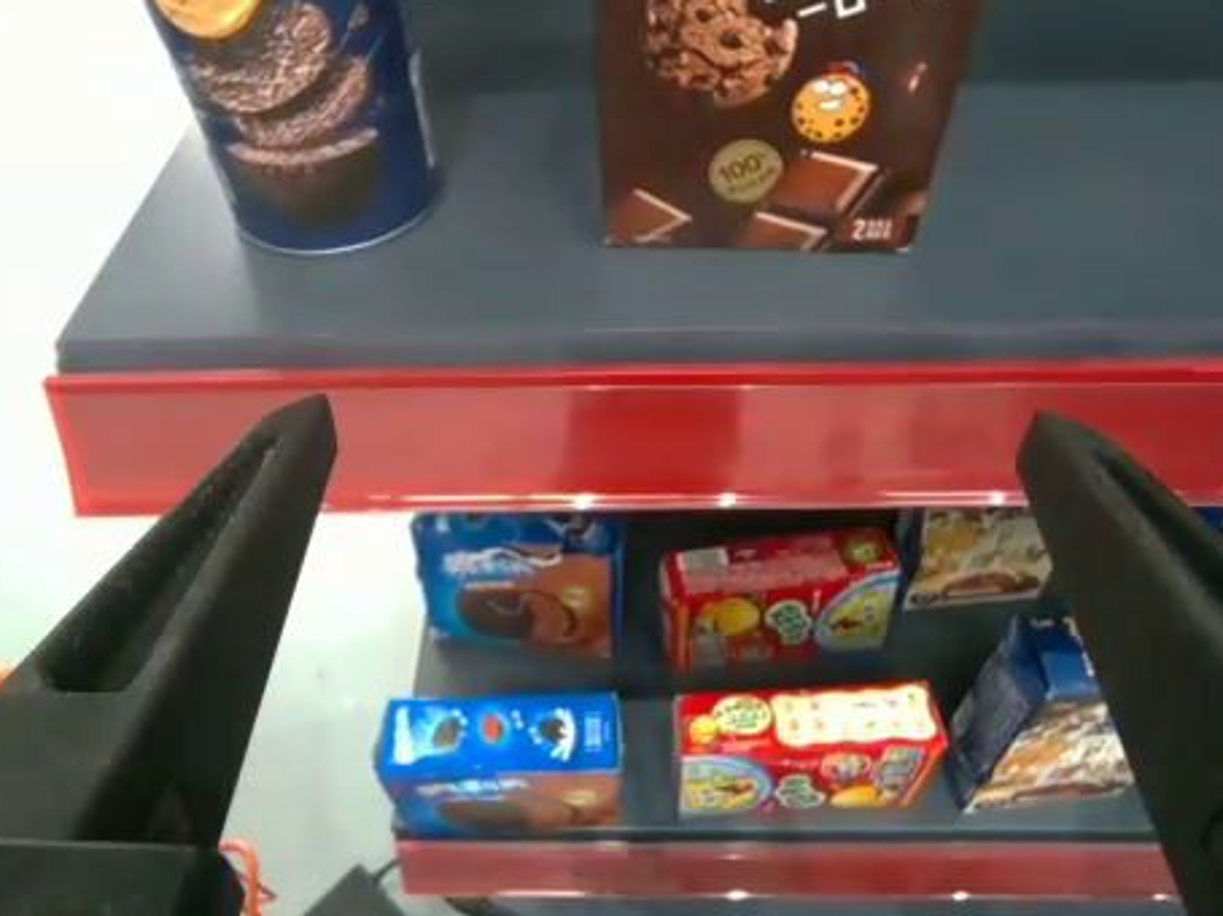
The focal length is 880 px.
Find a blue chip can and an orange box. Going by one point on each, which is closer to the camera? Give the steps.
Blue chip can: at (297, 57), depth: about 21.0 cm
Orange box: at (831, 744), depth: about 46.2 cm
Depths: 21.0 < 46.2
Closer to the camera: blue chip can
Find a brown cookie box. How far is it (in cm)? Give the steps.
Pixel: (717, 179)
Edges: (602, 119), (946, 119)
Apparent size = 946 - 602 = 344 px
True size: about 8.3 cm
Depth = focal length * true size / apparent size = 880 * 8.3 / 344 = 21.2 cm
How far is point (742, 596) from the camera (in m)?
0.527
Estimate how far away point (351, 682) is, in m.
1.148
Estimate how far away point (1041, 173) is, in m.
0.268
